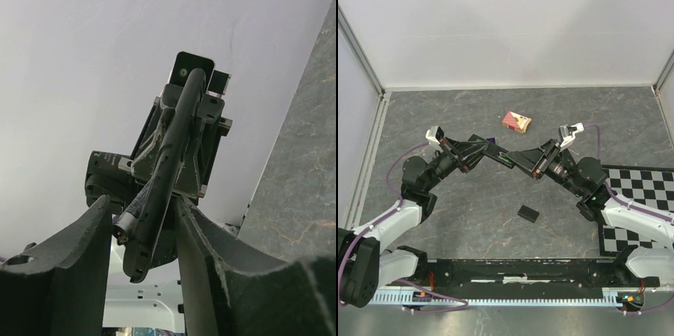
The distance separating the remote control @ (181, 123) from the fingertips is 54 millimetres.
